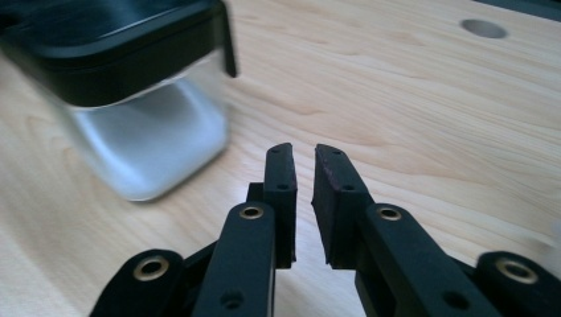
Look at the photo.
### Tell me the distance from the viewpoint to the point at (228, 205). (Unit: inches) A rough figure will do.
6 in

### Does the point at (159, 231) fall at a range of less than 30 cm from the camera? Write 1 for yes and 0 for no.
1

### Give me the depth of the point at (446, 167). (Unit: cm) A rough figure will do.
18 cm

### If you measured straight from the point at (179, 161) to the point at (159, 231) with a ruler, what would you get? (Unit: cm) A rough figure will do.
4 cm

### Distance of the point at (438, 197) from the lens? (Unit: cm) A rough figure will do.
16 cm

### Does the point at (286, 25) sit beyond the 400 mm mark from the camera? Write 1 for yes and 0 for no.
0

